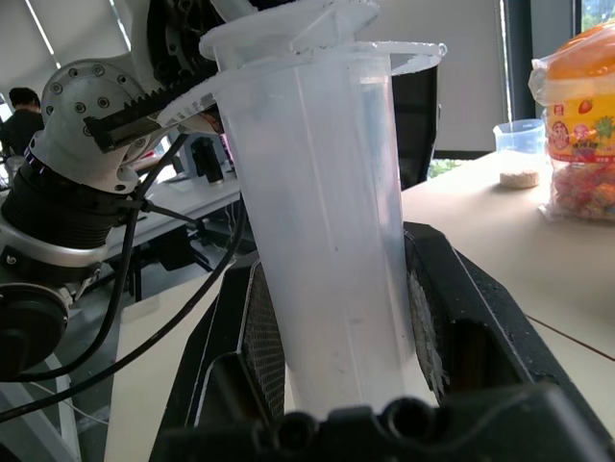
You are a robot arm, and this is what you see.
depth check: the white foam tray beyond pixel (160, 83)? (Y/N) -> I can't answer that: there isn't a white foam tray in the photo.
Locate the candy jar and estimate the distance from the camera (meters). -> (581, 126), 0.435 metres
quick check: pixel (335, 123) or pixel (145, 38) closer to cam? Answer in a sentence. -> When pixel (335, 123) and pixel (145, 38) are compared by distance to the camera, the closer is pixel (335, 123).
